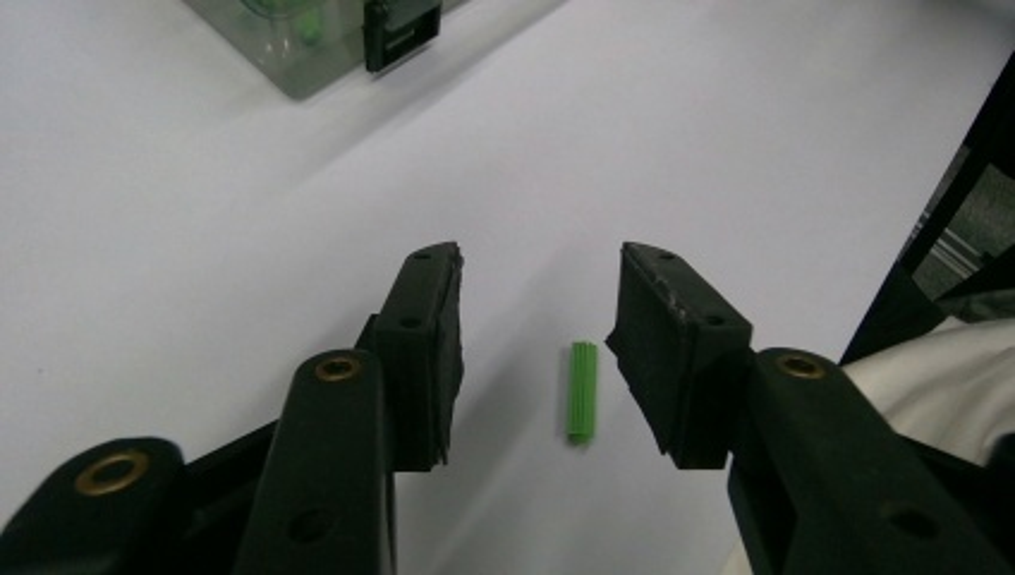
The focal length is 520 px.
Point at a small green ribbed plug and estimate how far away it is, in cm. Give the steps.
Position in the image: (582, 391)
Edge pixels: (579, 444), (584, 341)
Apparent size = sqrt((584 - 579)^2 + (444 - 341)^2) = 103 px
Physical size ≈ 2.6 cm
Distance from the camera = focal length * physical size / apparent size = 520 * 2.6 / 103 = 13.1 cm
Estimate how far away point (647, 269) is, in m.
0.093
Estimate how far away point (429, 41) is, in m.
0.175
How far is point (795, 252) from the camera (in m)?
0.169
